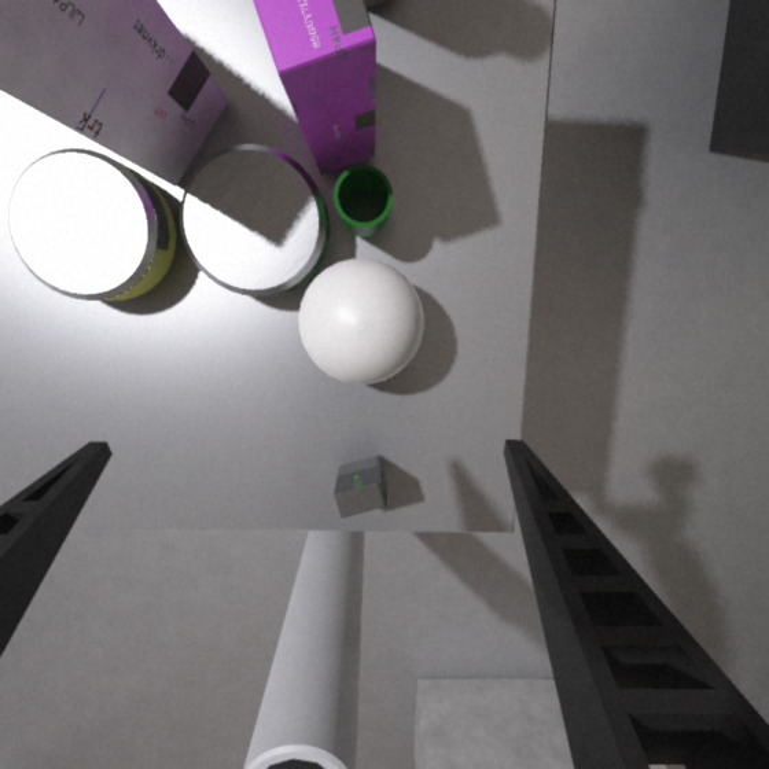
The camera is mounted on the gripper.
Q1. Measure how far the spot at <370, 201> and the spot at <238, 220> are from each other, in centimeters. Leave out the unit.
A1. 8.4

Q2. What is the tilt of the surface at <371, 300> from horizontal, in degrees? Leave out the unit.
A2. 24

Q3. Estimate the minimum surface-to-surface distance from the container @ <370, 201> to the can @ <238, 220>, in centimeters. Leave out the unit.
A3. 0.7

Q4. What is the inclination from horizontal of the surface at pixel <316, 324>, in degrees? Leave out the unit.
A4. 41

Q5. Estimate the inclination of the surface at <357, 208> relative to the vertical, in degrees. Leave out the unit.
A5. 90

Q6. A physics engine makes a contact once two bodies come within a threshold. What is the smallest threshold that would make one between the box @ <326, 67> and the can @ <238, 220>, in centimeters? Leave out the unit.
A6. 0.7

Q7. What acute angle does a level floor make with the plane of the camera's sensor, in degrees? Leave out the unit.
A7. 11

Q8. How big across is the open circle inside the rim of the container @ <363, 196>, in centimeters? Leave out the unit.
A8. 2.8

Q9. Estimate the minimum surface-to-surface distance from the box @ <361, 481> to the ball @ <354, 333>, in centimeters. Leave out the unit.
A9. 5.9

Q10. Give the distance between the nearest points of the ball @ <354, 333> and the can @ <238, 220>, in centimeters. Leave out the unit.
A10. 0.6

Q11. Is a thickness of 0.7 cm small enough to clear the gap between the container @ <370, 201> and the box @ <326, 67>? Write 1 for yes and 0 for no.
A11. 1

